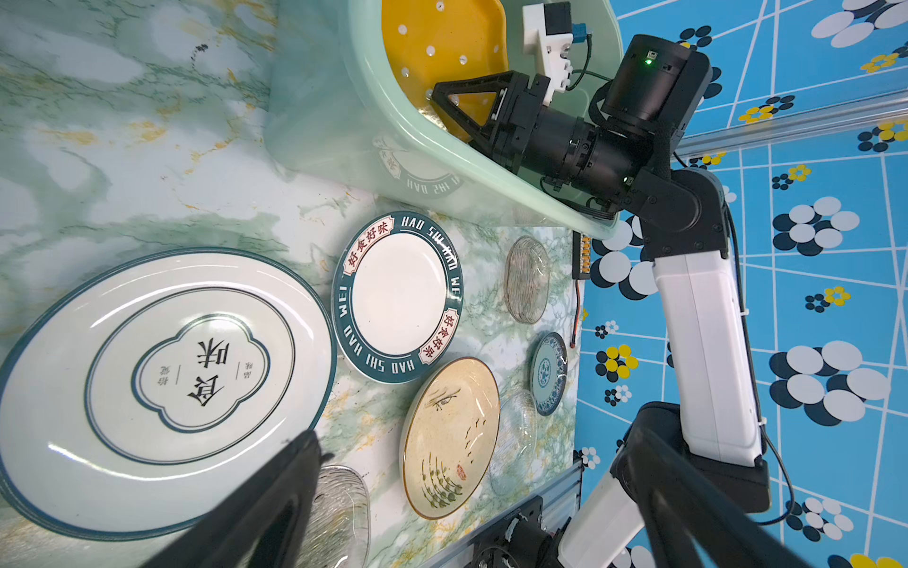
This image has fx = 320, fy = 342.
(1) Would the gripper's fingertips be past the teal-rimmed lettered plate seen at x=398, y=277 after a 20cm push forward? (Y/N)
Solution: N
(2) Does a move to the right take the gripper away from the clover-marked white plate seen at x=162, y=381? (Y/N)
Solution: Y
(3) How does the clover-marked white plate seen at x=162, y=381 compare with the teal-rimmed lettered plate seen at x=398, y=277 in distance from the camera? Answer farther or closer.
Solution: closer
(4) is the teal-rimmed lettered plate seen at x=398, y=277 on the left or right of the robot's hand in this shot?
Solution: left
